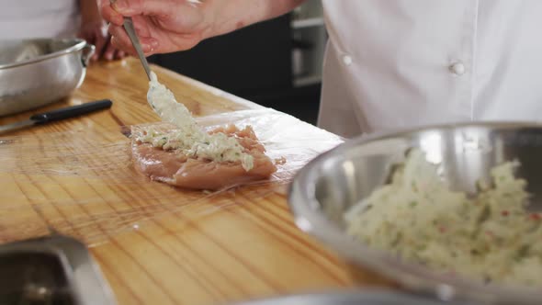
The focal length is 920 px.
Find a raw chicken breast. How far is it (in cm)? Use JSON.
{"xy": [201, 166], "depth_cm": 100.5}
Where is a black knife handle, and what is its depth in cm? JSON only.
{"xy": [71, 111], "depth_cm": 127.6}
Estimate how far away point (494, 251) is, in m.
0.809
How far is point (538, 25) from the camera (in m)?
1.116
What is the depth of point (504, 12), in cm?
110.4
